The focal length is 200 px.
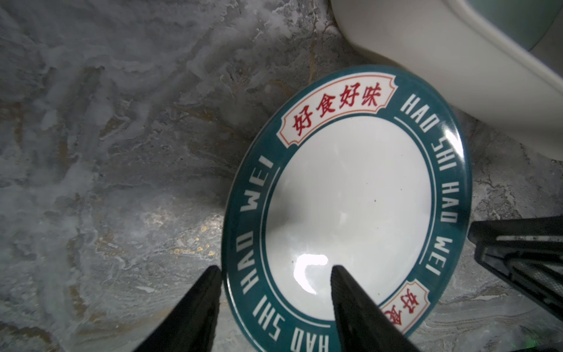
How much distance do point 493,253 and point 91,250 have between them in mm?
254

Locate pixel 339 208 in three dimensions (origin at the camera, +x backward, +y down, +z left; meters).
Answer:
(-0.129, 0.026, -0.041)

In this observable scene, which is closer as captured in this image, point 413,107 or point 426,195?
point 413,107

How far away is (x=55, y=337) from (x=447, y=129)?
0.952 feet

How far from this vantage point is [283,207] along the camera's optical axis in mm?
114

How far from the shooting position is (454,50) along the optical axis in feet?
0.332

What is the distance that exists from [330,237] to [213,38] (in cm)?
14.0

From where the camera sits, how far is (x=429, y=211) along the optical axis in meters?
0.151

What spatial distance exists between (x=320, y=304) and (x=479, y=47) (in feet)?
0.524

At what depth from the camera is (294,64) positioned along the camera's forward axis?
138 mm

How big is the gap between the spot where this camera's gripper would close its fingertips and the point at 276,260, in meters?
0.023

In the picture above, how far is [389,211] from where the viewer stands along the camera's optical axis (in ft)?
0.468

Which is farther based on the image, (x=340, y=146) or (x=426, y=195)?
(x=426, y=195)

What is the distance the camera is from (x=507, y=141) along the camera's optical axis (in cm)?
21.5

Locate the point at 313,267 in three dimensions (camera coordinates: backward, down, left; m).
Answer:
(-0.129, 0.062, -0.024)

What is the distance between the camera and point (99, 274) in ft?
0.423

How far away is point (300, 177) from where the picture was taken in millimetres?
115

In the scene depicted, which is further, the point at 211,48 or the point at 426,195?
the point at 426,195

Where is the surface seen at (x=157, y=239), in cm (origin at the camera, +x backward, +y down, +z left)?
(-13.5, 4.7, 8.2)

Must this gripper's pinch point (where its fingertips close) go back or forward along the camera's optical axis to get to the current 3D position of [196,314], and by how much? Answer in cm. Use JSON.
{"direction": "back", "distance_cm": 2.5}

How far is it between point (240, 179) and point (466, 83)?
152 mm

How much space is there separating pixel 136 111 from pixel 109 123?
16 millimetres

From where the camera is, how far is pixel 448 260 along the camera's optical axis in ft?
0.495

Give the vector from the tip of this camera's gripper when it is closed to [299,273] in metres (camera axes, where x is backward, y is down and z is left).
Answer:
(-0.031, 0.013, -0.015)

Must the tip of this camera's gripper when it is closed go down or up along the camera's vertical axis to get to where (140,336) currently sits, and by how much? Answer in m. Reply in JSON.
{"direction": "down", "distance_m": 0.065}
